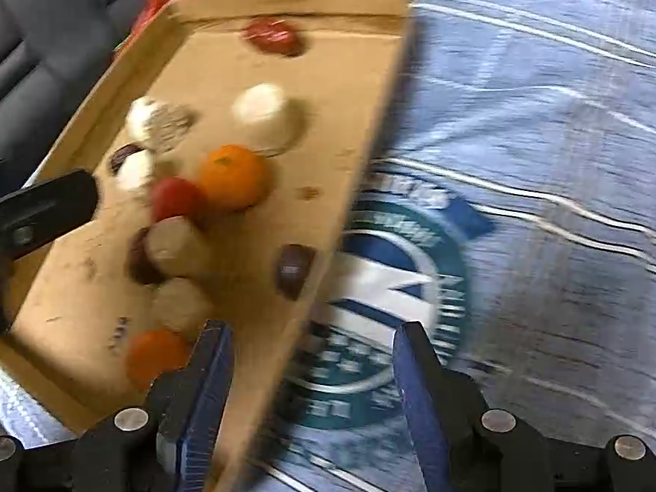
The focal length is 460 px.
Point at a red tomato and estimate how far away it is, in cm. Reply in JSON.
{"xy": [174, 195], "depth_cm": 23.4}
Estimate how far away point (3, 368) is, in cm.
19.3
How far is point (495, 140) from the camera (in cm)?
22.8
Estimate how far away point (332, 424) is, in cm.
18.3
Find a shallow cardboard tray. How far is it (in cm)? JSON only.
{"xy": [71, 292], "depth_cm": 25.3}
